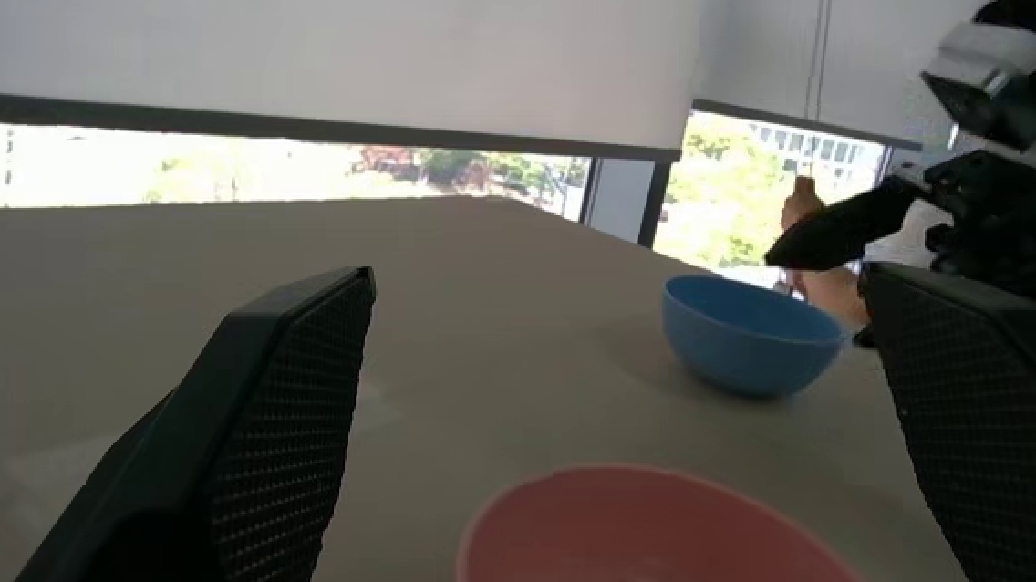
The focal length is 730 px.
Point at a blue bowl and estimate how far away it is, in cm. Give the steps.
Location: (750, 334)
Edge pixels: (663, 316), (831, 364)
Apparent size = sqrt((831 - 663)**2 + (364 - 316)**2) = 175 px
Actual size ~ 11.8 cm
Depth = focal length * actual size / apparent size = 730 * 11.8 / 175 = 49.2 cm
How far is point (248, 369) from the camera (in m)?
0.07
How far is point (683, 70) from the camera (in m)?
1.19
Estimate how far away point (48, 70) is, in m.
0.69
